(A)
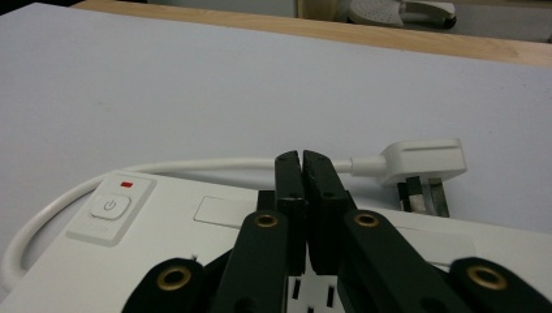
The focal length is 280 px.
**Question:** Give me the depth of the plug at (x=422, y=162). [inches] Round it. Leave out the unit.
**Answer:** 5

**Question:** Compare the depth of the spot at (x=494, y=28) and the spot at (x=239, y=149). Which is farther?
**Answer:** spot at (x=494, y=28)

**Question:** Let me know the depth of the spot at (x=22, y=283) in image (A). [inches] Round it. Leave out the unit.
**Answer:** 5

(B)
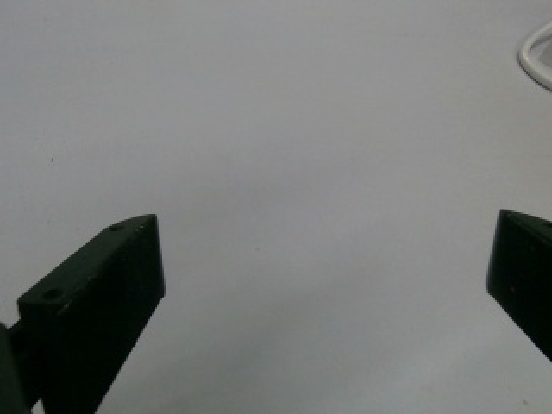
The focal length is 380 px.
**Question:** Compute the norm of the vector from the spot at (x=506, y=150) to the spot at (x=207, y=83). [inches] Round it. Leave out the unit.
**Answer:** 8

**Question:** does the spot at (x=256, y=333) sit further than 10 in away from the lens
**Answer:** nope

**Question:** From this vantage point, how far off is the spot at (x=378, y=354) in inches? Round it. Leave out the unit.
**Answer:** 6

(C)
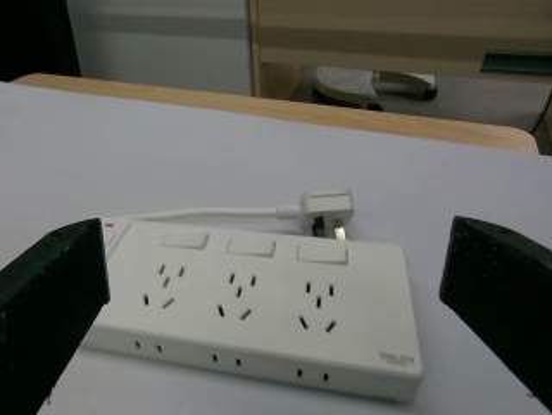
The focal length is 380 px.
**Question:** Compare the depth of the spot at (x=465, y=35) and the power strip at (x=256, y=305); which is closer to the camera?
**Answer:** power strip at (x=256, y=305)

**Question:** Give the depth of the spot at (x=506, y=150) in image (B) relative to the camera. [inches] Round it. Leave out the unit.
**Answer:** 9

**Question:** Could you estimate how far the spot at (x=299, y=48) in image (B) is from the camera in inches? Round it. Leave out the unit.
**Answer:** 11

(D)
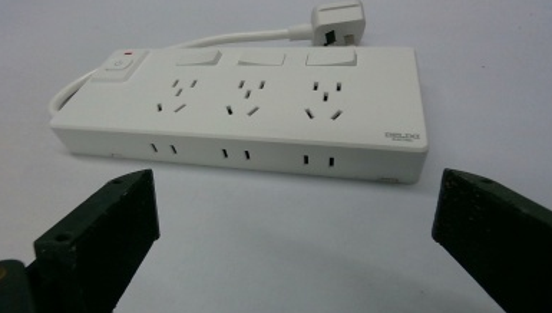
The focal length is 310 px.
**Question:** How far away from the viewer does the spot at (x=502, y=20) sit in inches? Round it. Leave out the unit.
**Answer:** 10

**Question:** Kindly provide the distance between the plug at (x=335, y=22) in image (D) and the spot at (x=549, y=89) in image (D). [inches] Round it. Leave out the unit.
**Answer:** 5

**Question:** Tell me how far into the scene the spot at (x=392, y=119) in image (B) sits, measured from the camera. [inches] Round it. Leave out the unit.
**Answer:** 10

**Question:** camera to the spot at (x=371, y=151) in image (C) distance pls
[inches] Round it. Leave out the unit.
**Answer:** 15

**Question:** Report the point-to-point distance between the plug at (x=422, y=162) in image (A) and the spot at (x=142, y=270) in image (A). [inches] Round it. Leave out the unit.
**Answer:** 5

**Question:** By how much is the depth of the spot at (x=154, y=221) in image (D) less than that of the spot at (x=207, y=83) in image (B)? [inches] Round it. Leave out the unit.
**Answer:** 6

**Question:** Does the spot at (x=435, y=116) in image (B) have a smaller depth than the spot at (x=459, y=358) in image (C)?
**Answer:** nope

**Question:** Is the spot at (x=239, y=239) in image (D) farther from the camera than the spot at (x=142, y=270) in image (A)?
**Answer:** yep

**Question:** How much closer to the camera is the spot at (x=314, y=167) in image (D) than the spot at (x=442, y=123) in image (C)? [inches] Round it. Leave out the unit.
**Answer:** 12

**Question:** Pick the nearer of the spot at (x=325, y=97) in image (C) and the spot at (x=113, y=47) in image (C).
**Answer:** spot at (x=113, y=47) in image (C)

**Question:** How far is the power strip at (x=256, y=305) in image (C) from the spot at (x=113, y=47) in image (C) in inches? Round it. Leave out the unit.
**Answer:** 65

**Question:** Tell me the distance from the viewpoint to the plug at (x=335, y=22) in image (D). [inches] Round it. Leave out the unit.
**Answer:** 8

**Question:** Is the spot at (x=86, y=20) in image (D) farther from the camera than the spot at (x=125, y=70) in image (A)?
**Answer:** yep

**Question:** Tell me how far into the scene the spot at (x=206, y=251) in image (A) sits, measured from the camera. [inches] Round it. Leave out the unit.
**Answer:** 5

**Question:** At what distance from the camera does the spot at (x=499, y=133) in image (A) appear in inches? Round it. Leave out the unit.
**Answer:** 7

